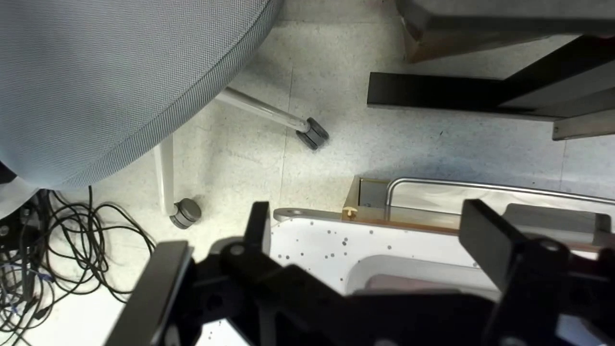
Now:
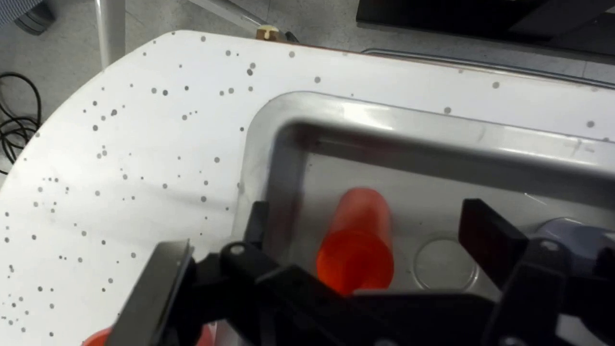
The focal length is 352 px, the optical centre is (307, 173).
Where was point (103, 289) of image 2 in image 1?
out of view
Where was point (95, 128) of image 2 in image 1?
hidden
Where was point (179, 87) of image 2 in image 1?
[296, 253]
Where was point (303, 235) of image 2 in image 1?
hidden
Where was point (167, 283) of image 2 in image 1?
on the gripper
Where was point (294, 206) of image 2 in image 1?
hidden
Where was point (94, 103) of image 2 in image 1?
hidden
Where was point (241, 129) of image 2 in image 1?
[340, 279]
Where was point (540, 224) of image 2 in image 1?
hidden
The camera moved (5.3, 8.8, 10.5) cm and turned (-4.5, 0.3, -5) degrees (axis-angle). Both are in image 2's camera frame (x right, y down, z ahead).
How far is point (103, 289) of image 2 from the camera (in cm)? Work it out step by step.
In image 1: out of view, so can't triangulate
Depth by eye ≈ 20.8 cm
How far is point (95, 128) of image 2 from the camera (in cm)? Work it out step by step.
In image 1: hidden, so can't triangulate
Depth by eye ≈ 19.8 cm
